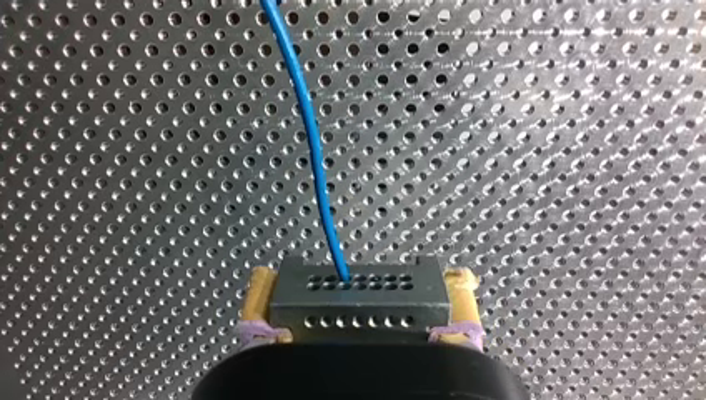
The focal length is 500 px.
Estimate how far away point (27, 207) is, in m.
0.409
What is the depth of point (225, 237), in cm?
40.7
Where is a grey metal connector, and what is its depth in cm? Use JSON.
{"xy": [357, 295], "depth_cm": 11.2}
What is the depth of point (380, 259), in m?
0.409
